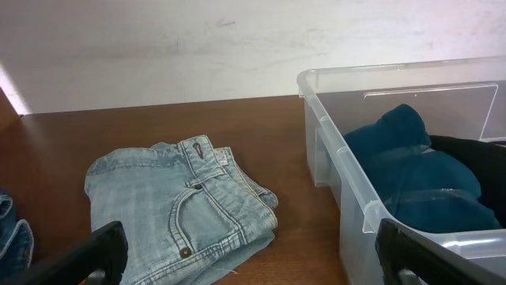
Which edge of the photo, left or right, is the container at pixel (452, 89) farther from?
Left.
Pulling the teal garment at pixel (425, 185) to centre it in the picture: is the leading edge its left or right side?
Left.
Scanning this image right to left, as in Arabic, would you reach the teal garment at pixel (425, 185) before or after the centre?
Before.
